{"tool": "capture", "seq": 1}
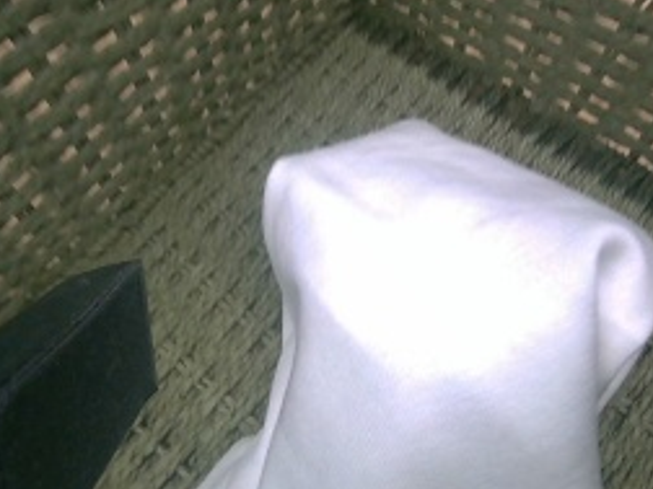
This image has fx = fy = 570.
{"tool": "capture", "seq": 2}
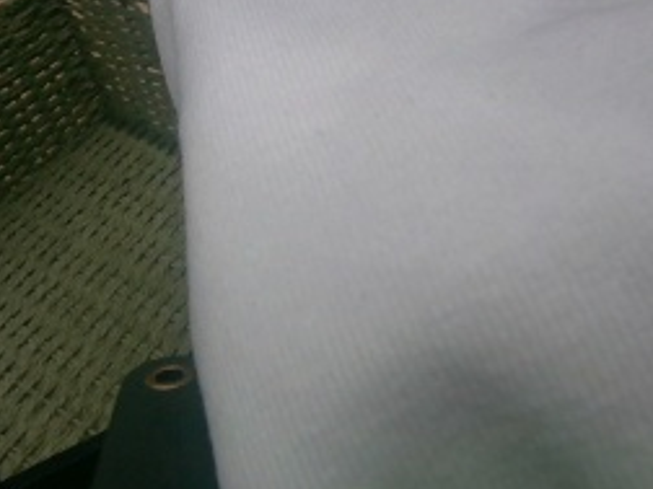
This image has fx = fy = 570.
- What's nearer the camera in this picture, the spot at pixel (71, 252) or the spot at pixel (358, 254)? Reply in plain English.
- Checking the spot at pixel (71, 252) against the spot at pixel (358, 254), the one with less depth is the spot at pixel (358, 254).
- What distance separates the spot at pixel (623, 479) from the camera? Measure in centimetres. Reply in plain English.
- From the viewpoint of this photo, the spot at pixel (623, 479) is 4.9 cm away.
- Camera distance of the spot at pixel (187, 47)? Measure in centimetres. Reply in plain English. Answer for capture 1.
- The range from the camera to the spot at pixel (187, 47) is 18.6 cm.
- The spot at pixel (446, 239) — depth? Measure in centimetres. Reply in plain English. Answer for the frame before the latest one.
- Looking through the camera, the spot at pixel (446, 239) is about 11.6 cm away.
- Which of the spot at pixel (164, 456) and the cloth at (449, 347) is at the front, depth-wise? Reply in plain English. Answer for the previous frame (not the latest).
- Of the spot at pixel (164, 456) and the cloth at (449, 347), the shallower in depth is the cloth at (449, 347).
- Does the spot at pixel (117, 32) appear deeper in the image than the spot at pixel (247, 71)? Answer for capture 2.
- Yes.
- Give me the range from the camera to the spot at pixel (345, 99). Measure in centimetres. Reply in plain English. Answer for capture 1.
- Measured from the camera, the spot at pixel (345, 99) is 23.0 cm away.
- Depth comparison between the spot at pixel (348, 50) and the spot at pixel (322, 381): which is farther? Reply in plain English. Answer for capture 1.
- Seen from the camera, of the spot at pixel (348, 50) and the spot at pixel (322, 381) the further one is the spot at pixel (348, 50).
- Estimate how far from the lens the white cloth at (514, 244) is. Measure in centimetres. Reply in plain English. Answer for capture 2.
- The distance from the camera to the white cloth at (514, 244) comes out to 4.7 cm.
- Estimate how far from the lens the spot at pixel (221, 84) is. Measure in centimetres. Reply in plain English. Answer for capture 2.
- Measured from the camera, the spot at pixel (221, 84) is 5.9 cm away.
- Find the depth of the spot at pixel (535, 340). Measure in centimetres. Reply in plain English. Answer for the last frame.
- The spot at pixel (535, 340) has a depth from the camera of 4.8 cm.
